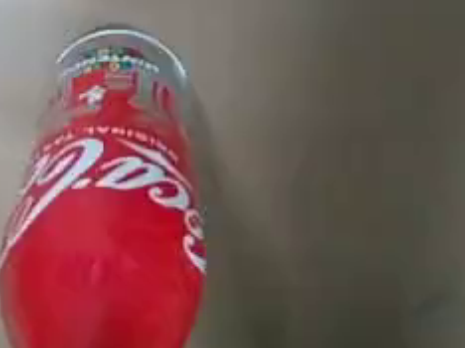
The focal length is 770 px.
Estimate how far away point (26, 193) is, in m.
0.20
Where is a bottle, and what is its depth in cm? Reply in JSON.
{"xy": [102, 263], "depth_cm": 17.2}
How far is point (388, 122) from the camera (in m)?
0.28
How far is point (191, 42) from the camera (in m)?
0.27
